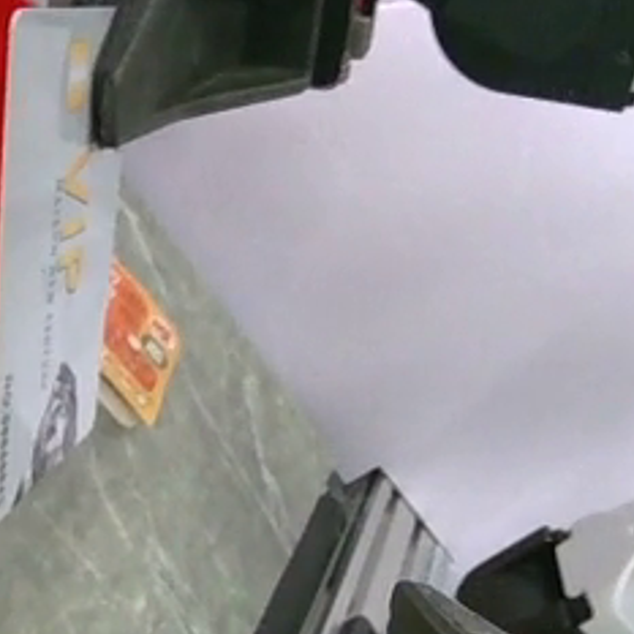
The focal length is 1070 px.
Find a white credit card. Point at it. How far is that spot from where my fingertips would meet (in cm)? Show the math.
Where the fingertips would meet: pixel (169, 609), depth ≈ 14.9 cm
White credit card: pixel (58, 180), depth ≈ 17.8 cm
Forward = object depth - fingertip depth = 17.8 - 14.9 = 2.9 cm
Right of the fingertips ≈ -1.8 cm
Down from the fingertips ≈ -6.8 cm
Straight-line distance = √(forward² + right² + down²) = √(2.9² + (-1.8)² + (-6.8)²) = 7.6 cm
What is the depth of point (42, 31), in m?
0.16
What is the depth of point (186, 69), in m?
0.21
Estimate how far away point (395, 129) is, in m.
0.68
